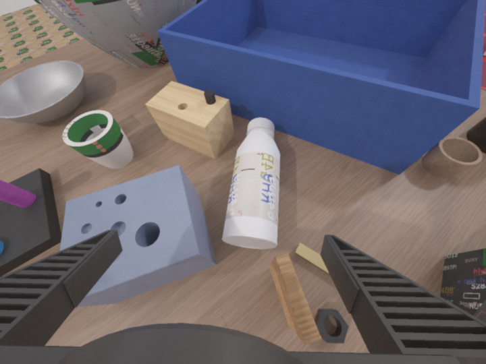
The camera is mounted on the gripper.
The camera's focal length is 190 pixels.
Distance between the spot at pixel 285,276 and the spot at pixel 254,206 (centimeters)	6cm
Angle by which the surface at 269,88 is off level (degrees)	90°
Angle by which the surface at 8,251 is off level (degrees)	0°
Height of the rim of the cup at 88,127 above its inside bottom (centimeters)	5cm
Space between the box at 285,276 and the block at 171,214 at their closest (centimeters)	5cm
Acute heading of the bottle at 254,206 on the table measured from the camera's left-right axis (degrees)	83°
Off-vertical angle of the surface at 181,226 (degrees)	90°
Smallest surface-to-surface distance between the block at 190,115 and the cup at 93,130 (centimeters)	4cm
